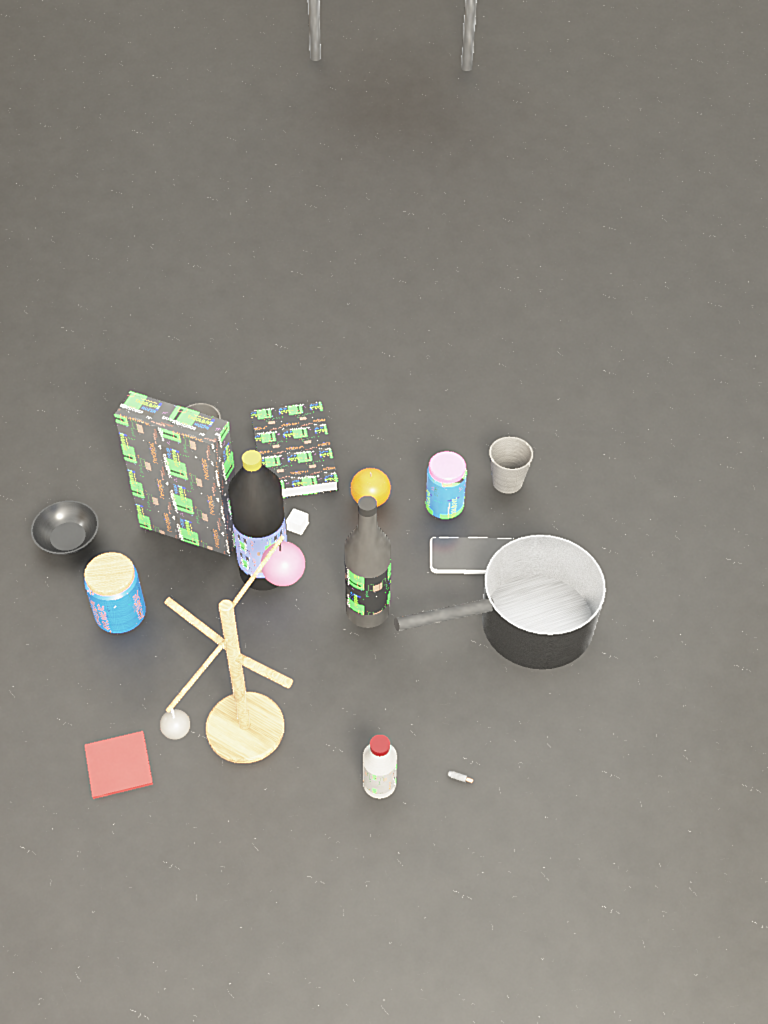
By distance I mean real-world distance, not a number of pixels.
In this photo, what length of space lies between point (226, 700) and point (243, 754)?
4.08 inches

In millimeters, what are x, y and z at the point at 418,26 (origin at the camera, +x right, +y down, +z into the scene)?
(89, -1253, 3369)

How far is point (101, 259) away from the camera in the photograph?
9.241 ft

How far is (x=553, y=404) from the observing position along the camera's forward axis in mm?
2569

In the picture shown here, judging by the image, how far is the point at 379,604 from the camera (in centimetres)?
220.1

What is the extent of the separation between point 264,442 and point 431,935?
3.205 feet

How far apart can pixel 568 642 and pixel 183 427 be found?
720 millimetres

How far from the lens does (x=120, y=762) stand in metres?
2.08

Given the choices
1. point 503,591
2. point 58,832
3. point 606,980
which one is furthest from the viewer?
point 503,591

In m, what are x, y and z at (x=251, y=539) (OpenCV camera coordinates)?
(-0.221, 0.046, 2.176)

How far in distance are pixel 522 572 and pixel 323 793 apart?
53.7cm

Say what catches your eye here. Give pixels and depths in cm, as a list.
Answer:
- bottle (367, 568): 210.8 cm
- bowl (64, 527): 237.0 cm

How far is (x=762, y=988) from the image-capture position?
6.166ft

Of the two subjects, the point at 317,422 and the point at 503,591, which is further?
the point at 317,422

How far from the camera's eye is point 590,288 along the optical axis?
2.77m

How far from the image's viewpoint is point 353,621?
2250mm

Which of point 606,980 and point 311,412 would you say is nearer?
point 606,980

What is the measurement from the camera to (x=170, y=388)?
2587mm
